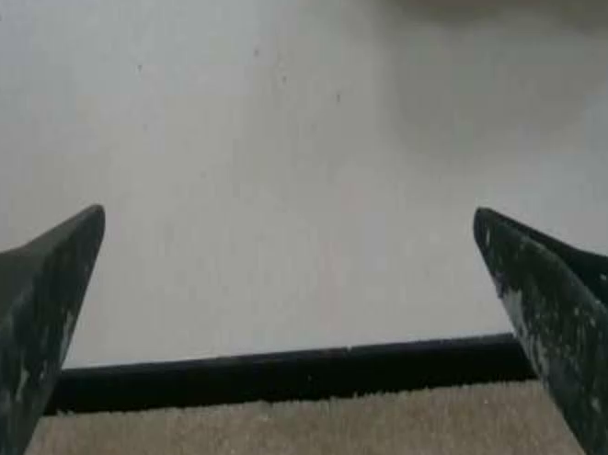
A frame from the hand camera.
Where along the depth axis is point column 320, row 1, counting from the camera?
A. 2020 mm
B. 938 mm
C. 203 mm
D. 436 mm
D

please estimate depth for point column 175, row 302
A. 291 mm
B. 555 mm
B

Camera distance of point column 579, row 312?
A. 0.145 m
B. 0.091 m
B

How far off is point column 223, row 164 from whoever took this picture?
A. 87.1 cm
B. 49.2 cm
B

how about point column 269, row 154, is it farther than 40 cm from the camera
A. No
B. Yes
B

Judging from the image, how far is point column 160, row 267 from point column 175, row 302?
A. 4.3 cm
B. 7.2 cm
A

